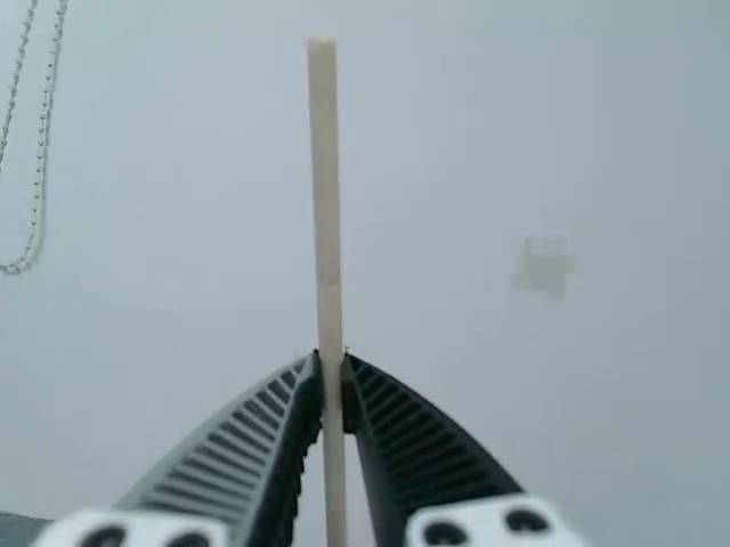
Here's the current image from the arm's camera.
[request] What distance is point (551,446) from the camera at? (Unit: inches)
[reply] 18.9 inches
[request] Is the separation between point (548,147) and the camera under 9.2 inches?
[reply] No
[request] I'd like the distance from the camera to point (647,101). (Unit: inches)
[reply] 17.1 inches
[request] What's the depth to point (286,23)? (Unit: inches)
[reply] 17.4 inches
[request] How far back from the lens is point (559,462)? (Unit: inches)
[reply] 18.9 inches
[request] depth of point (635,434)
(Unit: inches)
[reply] 18.7 inches
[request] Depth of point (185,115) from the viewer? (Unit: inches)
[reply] 18.0 inches
